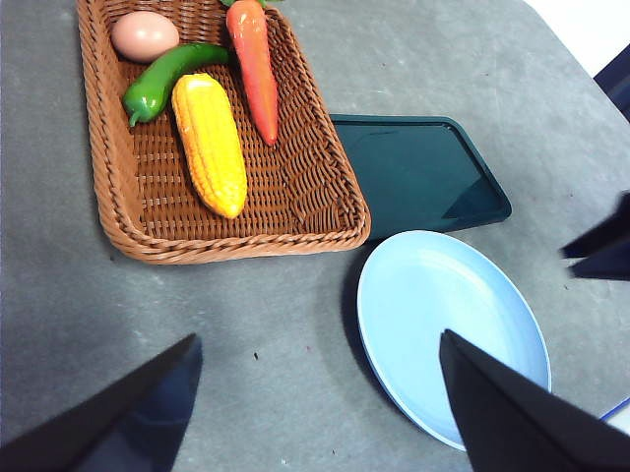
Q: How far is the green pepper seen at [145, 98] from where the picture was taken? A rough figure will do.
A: 36cm.
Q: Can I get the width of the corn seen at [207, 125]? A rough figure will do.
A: 4cm.
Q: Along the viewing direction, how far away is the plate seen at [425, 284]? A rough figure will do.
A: 43cm.
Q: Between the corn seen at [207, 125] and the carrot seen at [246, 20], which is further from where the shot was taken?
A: The carrot.
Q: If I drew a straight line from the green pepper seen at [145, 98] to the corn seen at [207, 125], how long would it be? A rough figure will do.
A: 6cm.
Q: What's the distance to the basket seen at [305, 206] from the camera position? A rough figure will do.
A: 40cm.
